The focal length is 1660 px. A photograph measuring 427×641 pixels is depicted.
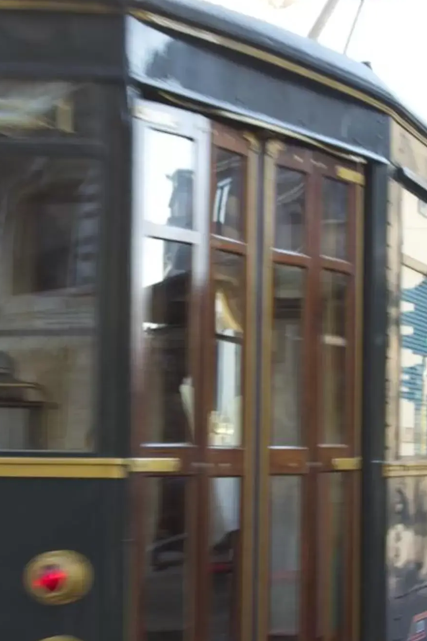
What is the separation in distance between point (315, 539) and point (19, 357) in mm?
1459

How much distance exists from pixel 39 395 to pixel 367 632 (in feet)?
6.06

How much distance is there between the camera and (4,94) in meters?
4.85

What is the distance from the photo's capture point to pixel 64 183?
4828 mm

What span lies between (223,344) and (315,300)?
2.03 feet

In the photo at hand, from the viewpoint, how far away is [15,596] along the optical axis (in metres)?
4.67

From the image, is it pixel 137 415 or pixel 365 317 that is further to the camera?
pixel 365 317

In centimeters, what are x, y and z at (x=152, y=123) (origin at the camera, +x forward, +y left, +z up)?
(498, 18, 59)

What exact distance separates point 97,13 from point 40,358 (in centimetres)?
102

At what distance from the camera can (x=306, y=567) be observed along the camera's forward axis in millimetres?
5669

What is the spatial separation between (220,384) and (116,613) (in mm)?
891

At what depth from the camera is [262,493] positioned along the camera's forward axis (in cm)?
543

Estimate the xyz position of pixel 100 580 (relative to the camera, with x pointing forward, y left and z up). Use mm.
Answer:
(4680, 319, -732)

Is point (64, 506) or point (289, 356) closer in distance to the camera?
point (64, 506)

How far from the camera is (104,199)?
15.9 ft

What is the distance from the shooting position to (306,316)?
572cm

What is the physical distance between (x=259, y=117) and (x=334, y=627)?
70.8 inches

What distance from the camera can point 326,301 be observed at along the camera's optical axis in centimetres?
585

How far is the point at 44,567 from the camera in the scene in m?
4.68

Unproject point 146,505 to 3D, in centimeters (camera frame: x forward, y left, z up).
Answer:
(484, 19, -54)
